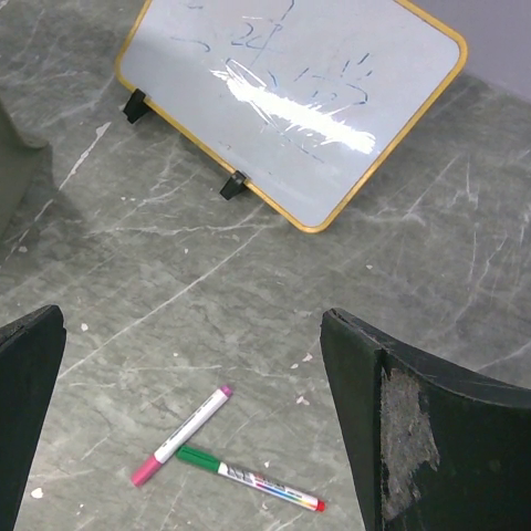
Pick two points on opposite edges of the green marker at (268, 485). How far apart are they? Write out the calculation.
Physical size: about 14.1 cm
Opposite edges: (178, 450), (324, 508)
Size in pixels = sqrt((324 - 178)^2 + (508 - 450)^2) = 157 px
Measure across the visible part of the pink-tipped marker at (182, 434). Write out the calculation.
Physical size: about 12.3 cm
Opposite edges: (134, 483), (229, 388)
Size in pixels = sqrt((229 - 134)^2 + (483 - 388)^2) = 134 px
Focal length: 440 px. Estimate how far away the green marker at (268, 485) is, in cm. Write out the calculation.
Depth = focal length * physical size / size in pixels = 440 * 14.1 / 157 = 39.5 cm
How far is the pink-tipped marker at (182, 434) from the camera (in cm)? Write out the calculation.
Depth = focal length * physical size / size in pixels = 440 * 12.3 / 134 = 40.4 cm
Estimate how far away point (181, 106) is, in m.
0.467
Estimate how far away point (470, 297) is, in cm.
44.0
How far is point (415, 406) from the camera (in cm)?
8.7
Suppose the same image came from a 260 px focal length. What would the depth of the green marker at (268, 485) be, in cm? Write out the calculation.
Depth = focal length * physical size / size in pixels = 260 * 14.1 / 157 = 23.4 cm
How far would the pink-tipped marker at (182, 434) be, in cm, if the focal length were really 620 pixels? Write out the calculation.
Depth = focal length * physical size / size in pixels = 620 * 12.3 / 134 = 56.9 cm
